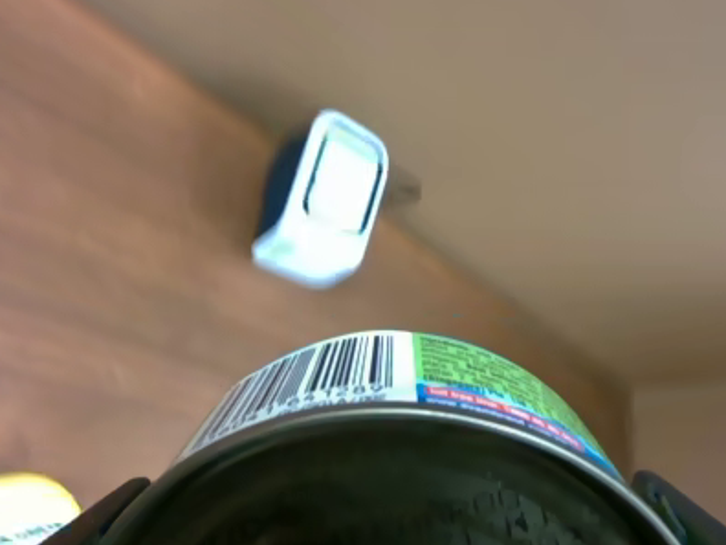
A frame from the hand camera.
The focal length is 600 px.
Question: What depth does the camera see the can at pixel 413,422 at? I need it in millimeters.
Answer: The can at pixel 413,422 sits about 64 millimeters away.

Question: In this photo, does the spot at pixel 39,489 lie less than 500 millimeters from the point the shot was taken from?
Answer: yep

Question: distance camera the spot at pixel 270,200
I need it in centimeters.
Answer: The spot at pixel 270,200 sits about 52.4 centimeters away.

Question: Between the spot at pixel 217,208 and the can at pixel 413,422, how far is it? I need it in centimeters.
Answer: Around 47.1 centimeters.

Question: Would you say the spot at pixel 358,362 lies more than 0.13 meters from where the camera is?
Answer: nope

